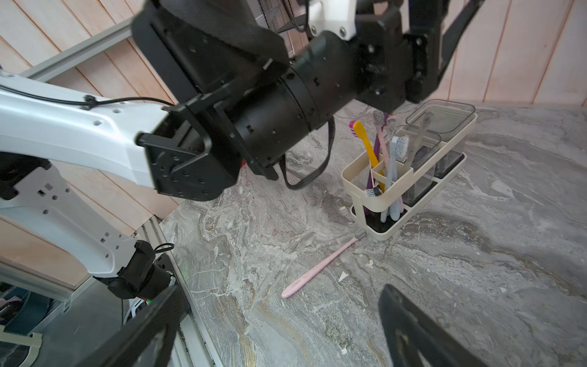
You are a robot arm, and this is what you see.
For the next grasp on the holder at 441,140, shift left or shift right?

right

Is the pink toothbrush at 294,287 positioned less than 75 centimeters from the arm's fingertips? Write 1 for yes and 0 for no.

1

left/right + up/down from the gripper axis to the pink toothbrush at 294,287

right: 0.8 inches and down: 9.2 inches

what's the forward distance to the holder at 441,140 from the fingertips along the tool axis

9.8 inches

